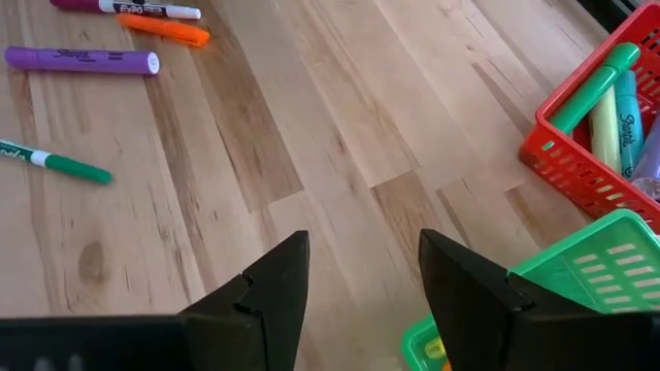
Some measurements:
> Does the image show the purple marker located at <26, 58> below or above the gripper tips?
In the image, the purple marker located at <26, 58> is above the gripper tips.
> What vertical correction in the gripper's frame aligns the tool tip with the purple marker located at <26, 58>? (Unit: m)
The up/down move of the end effector in its own frame that lines it up with the purple marker located at <26, 58> is 0.057 metres up.
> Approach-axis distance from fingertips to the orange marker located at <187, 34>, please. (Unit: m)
Moving straight along its axis, the tool tip reaches the level of the orange marker located at <187, 34> after 0.224 metres.
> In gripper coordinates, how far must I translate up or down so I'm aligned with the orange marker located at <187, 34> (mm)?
For the arm to point straight at the orange marker located at <187, 34>, its up/down shift in the gripper's own frame is 77 millimetres up.
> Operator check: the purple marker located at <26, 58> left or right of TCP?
Measured against the claw, the purple marker located at <26, 58> lies left.
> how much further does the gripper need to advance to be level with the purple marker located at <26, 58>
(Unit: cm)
The remaining forward travel before the fingers are even with the purple marker located at <26, 58> is 19.7 centimetres.
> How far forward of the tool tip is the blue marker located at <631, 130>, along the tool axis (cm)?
The blue marker located at <631, 130> lies ahead of the gripper tips, along the gripper axis, by 15.1 centimetres.
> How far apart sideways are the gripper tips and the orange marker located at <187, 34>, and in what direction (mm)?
The lateral shift required before the jaws line up with the orange marker located at <187, 34> is 143 millimetres to the left.
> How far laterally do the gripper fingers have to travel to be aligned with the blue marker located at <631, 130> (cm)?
In the left-right direction, the blue marker located at <631, 130> is displaced from the claw by 20.8 centimetres to the right.
